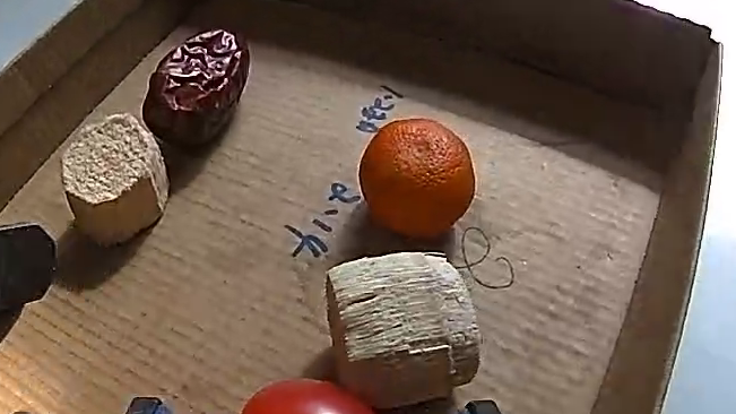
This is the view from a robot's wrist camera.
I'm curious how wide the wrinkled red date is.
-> 2.7 centimetres.
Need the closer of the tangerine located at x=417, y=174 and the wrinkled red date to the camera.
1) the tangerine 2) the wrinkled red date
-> 1) the tangerine
